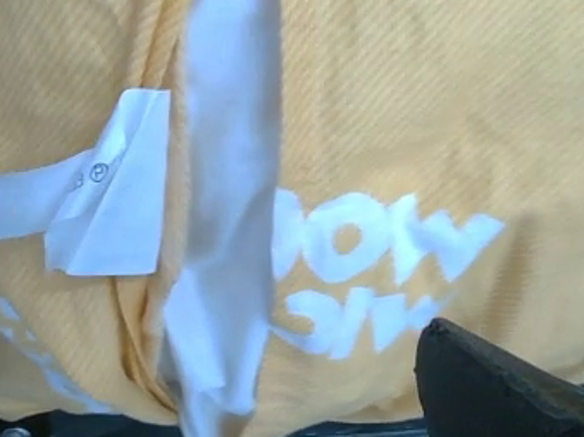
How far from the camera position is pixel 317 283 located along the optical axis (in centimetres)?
20.4

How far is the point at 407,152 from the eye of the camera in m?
0.20

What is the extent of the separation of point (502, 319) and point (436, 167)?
2.53 inches

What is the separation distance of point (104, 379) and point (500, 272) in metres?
0.12

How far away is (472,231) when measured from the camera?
21.0 cm

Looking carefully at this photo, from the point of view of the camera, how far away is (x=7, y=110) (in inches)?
7.14

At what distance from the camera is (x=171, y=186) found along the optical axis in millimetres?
192

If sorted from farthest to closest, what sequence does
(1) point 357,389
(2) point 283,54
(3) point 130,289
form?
(1) point 357,389, (3) point 130,289, (2) point 283,54

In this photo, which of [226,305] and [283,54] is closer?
[283,54]

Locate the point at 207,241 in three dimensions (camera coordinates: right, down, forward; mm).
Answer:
(-23, 6, 202)

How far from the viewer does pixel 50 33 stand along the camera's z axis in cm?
17.0

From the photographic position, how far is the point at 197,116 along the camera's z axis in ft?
0.61

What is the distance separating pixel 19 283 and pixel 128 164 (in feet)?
0.17

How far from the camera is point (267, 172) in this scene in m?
0.18

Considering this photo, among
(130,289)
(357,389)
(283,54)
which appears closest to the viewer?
(283,54)

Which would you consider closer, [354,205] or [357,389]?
[354,205]

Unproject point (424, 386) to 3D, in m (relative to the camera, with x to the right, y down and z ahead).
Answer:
(0.025, 0.033, 0.148)

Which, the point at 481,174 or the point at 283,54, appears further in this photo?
the point at 481,174

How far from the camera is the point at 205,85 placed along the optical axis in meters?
0.18

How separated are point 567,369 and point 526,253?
0.07 m

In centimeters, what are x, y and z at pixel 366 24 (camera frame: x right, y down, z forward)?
(1.7, -4.5, 17.7)

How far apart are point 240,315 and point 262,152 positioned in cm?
5.3

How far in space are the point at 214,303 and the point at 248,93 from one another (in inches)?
2.57
